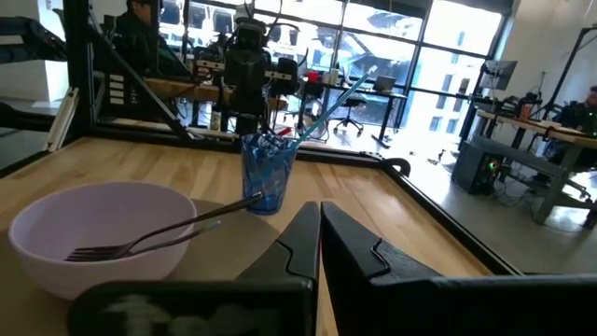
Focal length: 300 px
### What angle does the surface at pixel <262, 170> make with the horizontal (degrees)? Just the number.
83

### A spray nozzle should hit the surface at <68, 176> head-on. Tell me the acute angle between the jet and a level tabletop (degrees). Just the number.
90

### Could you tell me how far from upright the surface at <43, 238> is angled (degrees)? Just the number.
20

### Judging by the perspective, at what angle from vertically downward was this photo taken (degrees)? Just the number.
70

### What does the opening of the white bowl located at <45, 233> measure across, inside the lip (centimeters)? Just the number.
14

